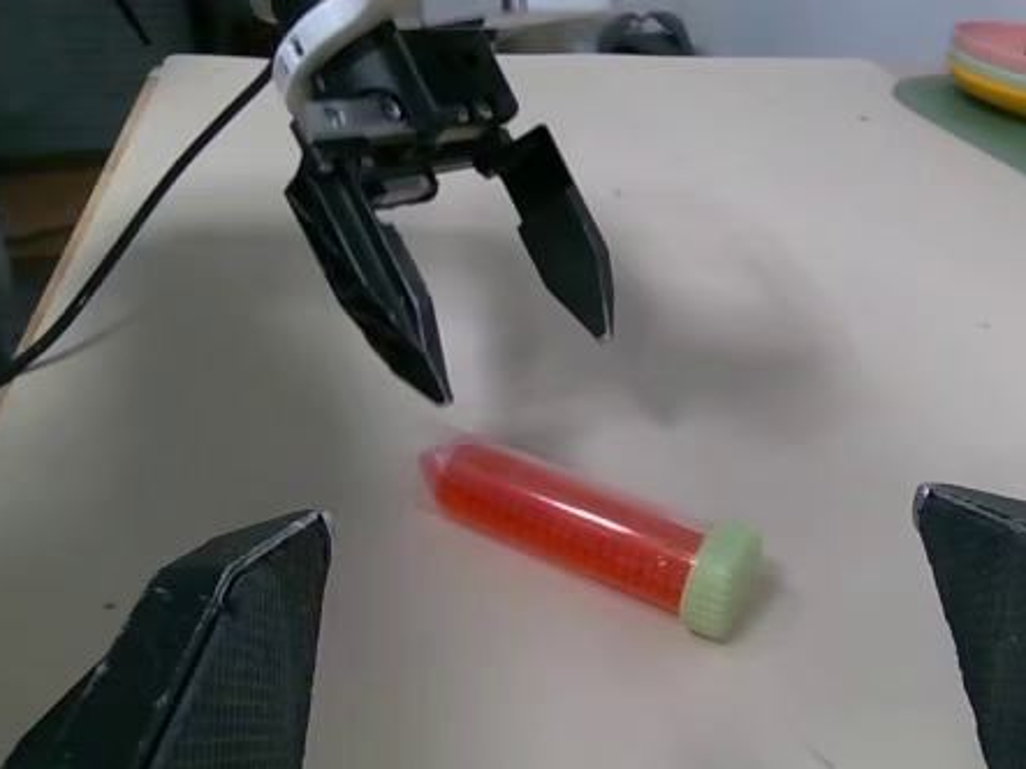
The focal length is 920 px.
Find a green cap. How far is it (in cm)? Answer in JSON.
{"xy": [719, 587], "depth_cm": 24.9}
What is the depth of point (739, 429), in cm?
34.4
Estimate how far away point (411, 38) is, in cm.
27.3
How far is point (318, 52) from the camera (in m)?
0.27
